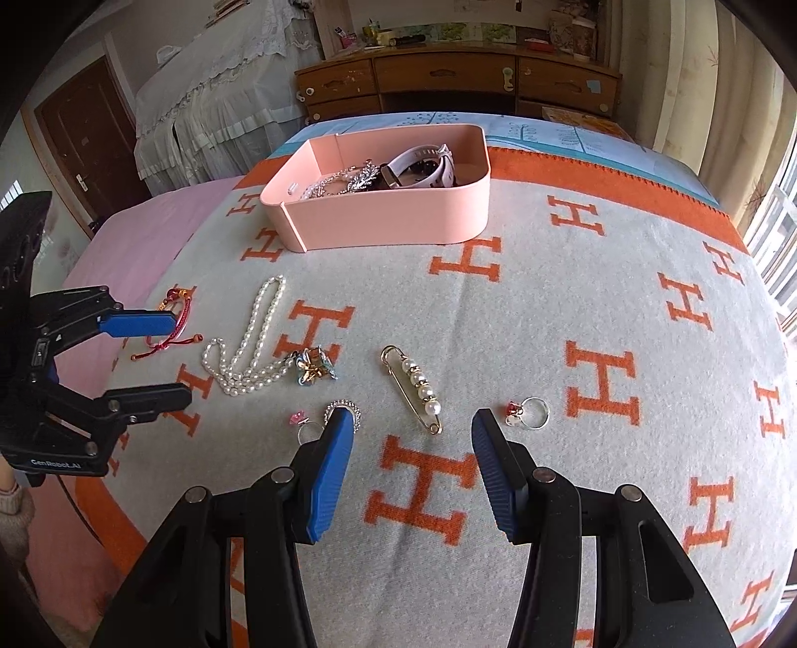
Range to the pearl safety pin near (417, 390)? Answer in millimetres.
157 mm

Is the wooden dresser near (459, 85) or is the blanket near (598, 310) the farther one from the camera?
the wooden dresser

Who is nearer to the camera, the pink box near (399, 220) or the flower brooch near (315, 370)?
the flower brooch

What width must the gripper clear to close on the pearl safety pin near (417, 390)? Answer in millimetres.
16 mm

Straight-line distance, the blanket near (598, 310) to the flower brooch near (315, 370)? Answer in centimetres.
17 cm

